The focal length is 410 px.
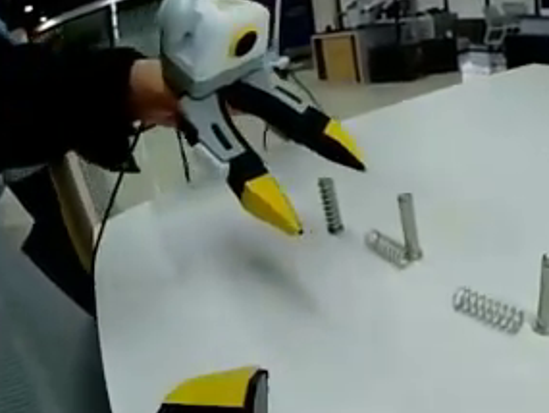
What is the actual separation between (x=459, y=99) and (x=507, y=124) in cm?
20.5

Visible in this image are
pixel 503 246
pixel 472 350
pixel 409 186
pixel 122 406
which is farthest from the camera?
pixel 409 186

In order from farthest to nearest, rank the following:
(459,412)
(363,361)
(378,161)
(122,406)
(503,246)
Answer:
(378,161) > (503,246) > (122,406) > (363,361) > (459,412)

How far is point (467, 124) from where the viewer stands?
1.974 ft

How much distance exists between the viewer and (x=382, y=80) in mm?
4830

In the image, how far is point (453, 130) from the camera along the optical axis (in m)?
0.594

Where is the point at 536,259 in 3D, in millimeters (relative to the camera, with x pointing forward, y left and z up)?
(274, -205, -44)

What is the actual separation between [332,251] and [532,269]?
18.1cm

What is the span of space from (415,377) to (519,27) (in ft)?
16.508

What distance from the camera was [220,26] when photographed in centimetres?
26.4

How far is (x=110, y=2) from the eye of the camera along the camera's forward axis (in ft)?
17.768

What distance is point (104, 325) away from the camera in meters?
0.373

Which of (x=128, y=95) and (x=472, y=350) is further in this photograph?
(x=128, y=95)

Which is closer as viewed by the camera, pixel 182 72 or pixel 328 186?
pixel 182 72

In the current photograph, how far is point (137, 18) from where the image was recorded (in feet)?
18.547

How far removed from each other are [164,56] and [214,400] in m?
0.249

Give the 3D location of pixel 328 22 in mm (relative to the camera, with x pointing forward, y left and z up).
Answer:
(5893, -684, 2847)

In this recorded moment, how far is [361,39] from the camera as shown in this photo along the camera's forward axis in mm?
4679

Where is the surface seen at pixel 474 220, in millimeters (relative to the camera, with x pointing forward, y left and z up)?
(350, -187, -14)

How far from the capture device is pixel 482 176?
427 millimetres

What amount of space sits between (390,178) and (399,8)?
193.86 inches

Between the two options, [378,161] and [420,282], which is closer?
[420,282]

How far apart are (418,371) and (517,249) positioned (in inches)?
5.86
